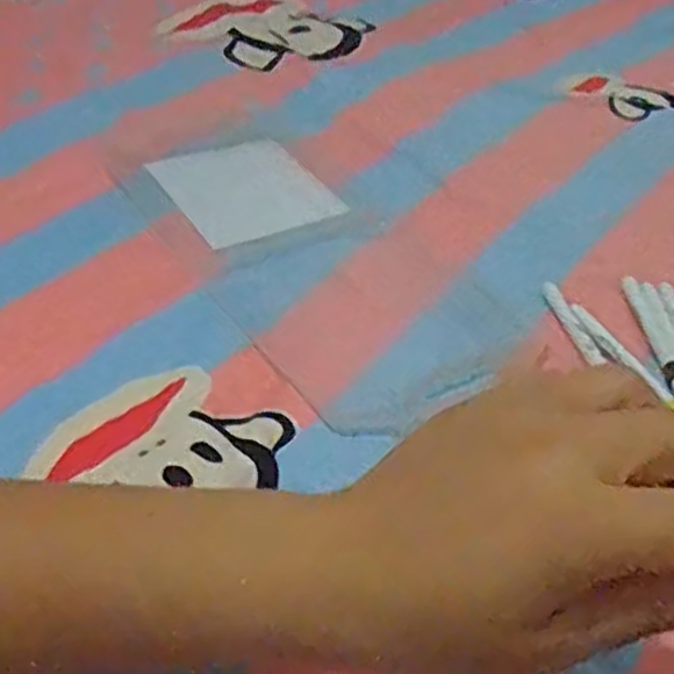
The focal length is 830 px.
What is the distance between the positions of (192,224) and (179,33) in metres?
0.339

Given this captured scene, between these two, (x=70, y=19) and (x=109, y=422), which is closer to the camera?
(x=109, y=422)

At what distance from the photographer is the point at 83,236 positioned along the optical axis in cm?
49.4

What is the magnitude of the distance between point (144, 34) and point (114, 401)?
493 mm

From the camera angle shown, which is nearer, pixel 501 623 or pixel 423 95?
pixel 501 623

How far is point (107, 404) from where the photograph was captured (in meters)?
0.384

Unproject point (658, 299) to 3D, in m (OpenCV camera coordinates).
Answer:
(0.191, -0.022, 0.493)

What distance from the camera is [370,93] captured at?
0.690m

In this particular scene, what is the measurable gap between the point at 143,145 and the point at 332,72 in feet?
0.652

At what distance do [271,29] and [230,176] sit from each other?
0.323 m

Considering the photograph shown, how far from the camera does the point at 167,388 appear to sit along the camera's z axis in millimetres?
397

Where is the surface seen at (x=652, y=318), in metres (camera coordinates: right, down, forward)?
(0.181, -0.010, 0.477)

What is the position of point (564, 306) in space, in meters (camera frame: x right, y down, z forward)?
(0.131, -0.018, 0.479)

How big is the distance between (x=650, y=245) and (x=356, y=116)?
25.3 centimetres

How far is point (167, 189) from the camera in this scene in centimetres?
52.7

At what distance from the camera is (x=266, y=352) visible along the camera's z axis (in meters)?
0.442

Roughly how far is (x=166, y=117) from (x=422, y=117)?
209 millimetres

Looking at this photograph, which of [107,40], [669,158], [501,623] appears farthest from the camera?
[107,40]

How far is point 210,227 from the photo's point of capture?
50.8cm

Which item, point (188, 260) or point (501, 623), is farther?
point (188, 260)

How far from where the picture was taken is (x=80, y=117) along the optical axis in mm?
621

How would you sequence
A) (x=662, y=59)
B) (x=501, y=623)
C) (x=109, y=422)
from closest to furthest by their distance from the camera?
1. (x=501, y=623)
2. (x=109, y=422)
3. (x=662, y=59)

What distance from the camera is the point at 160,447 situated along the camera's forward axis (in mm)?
368
